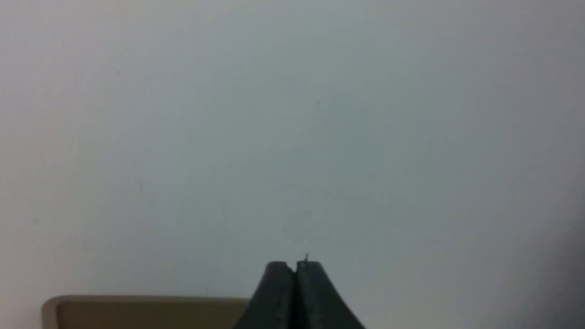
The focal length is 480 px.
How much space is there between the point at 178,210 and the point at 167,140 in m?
0.093

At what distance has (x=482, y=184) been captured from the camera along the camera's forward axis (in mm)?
805

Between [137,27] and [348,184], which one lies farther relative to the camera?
[348,184]

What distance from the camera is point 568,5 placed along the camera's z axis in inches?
29.27

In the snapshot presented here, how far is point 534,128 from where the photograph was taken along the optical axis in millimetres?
807

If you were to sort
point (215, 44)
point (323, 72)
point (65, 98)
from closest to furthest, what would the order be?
1. point (65, 98)
2. point (215, 44)
3. point (323, 72)

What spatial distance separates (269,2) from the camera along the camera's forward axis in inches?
21.65

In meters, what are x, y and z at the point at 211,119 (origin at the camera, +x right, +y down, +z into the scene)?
(-0.097, -0.054, 0.570)

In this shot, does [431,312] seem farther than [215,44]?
Yes

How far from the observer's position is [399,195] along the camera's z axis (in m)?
0.738

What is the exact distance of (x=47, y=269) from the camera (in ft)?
1.812

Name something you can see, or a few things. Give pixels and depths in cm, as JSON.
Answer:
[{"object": "olive-green rectangular plastic box", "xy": [144, 325], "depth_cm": 58.1}]

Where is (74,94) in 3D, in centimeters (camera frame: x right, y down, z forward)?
(-22.7, -7.3, 50.0)

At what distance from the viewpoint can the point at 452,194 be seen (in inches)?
30.89

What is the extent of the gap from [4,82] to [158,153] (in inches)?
6.60

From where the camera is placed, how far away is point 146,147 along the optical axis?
21.69 inches

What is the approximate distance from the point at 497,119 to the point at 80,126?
60.3 cm

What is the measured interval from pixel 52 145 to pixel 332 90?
1.103 ft
